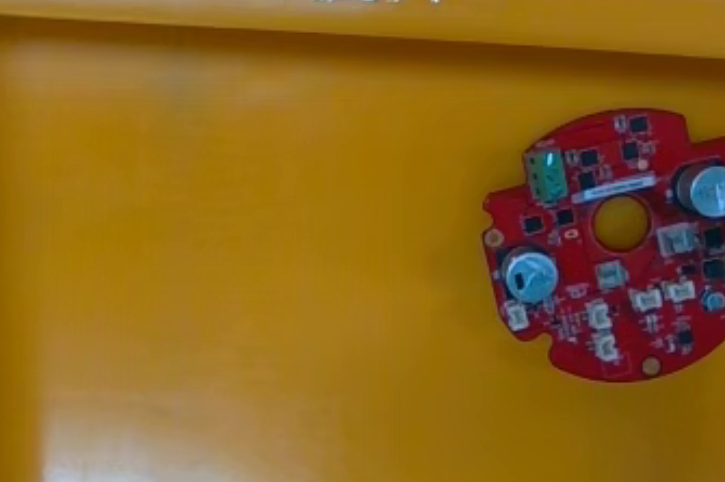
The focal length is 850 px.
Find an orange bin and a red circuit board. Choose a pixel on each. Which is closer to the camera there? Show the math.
Orange bin: at (204, 20), depth ≈ 20.9 cm
Red circuit board: at (674, 299), depth ≈ 28.2 cm
Compare the depths: 20.9 < 28.2
Closer: orange bin
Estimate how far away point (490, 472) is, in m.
0.32
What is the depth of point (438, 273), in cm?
29.3
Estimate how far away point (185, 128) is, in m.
0.28
